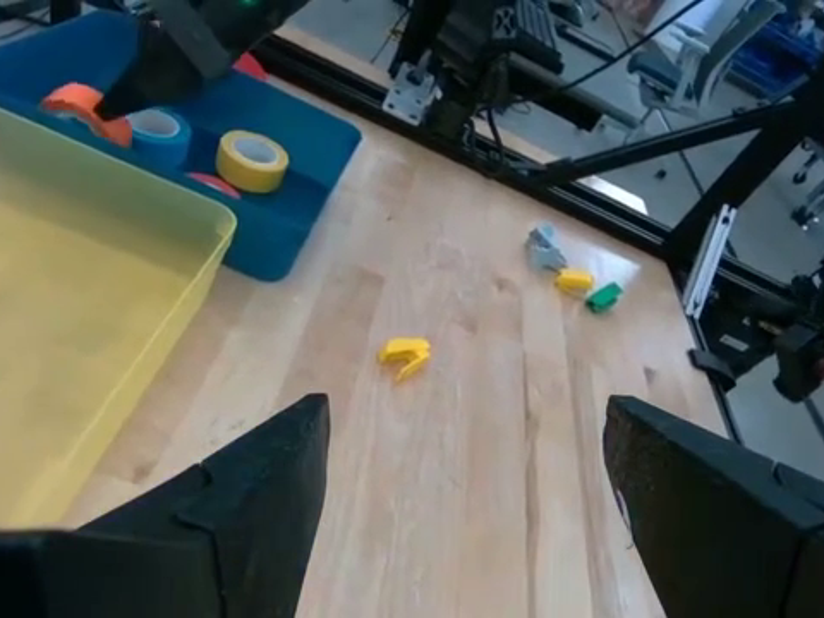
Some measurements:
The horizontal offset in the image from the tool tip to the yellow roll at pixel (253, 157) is 15 centimetres to the left.
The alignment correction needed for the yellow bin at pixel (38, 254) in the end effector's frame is 26 centimetres to the left and 3 centimetres down.
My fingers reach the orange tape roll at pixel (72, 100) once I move 25 centimetres to the left, 6 centimetres up and 32 centimetres forward.
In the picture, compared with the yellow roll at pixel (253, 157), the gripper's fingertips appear lower.
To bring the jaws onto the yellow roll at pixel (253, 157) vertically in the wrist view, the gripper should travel 2 centimetres up.
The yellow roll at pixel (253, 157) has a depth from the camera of 50 centimetres.
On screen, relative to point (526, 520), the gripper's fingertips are higher.
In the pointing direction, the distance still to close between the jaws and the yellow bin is 26 centimetres.
